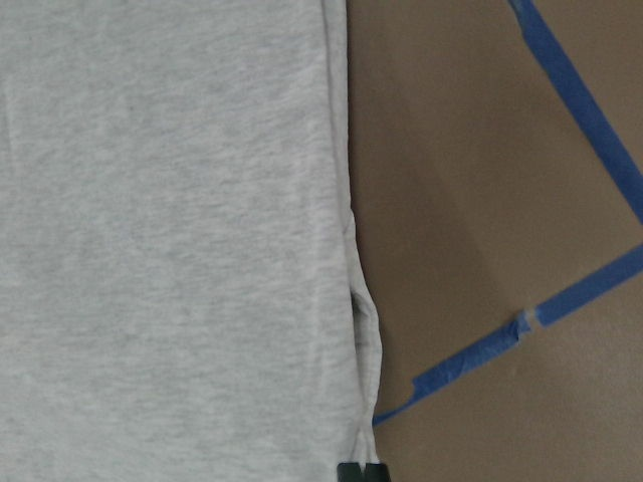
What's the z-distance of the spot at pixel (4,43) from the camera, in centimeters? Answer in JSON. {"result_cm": 20}
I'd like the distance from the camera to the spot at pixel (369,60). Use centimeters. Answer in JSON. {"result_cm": 19}
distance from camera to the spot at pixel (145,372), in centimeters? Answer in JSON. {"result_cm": 21}
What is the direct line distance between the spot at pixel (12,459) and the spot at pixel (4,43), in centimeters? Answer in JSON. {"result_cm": 20}
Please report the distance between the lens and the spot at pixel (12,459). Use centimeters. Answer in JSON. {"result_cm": 23}
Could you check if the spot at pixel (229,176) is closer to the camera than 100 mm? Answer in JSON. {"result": false}
